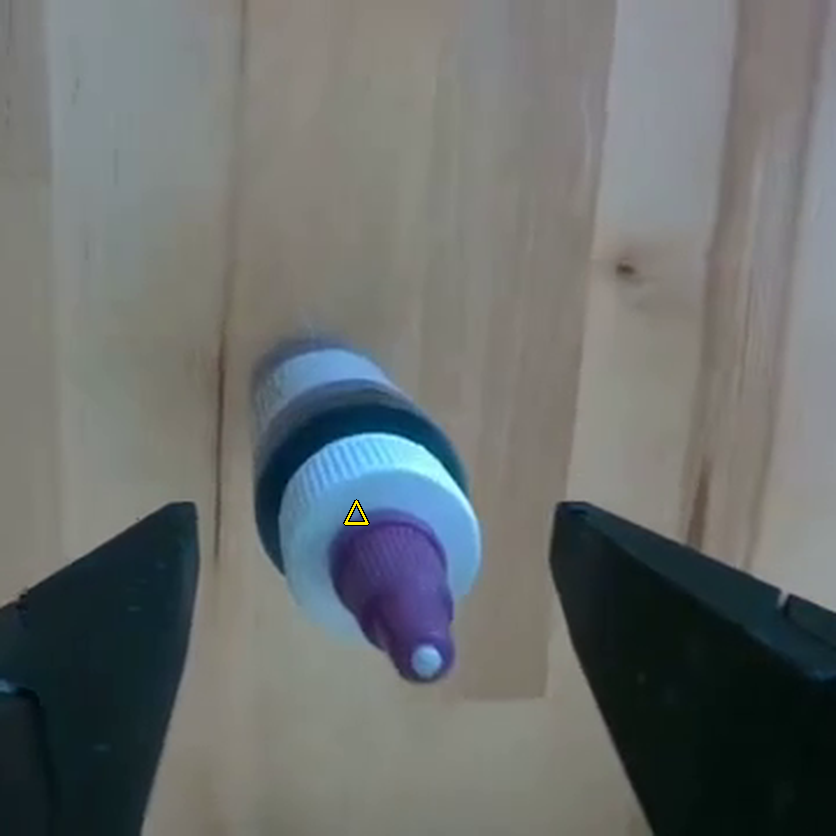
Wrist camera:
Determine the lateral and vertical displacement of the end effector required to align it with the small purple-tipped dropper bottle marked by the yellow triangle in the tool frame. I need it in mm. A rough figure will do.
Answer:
left 6 millimetres, up 10 millimetres
